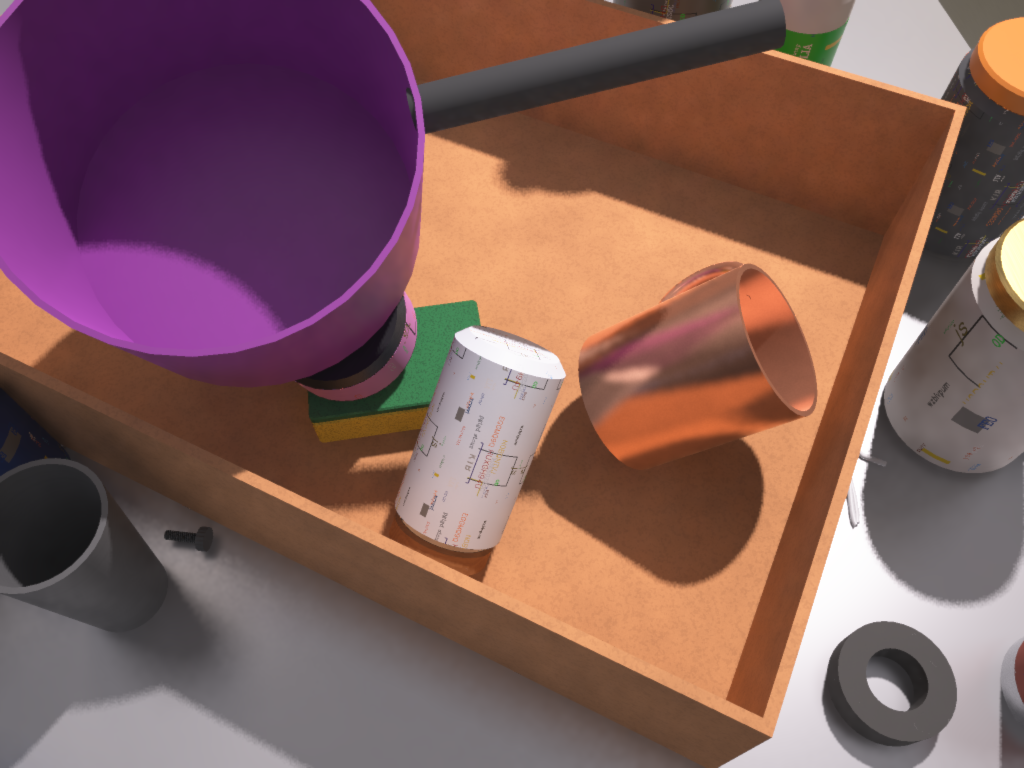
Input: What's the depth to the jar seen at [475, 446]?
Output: 16.9 inches.
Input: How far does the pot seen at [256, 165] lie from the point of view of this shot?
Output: 19.1 inches.
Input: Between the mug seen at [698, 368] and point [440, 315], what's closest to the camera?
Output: The mug seen at [698, 368].
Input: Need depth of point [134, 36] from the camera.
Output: 17.3 inches.
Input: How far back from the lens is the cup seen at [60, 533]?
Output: 17.9 inches.
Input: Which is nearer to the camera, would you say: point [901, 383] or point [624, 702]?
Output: Point [624, 702].
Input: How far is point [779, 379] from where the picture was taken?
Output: 19.3 inches.
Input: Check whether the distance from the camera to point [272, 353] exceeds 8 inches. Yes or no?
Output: Yes.
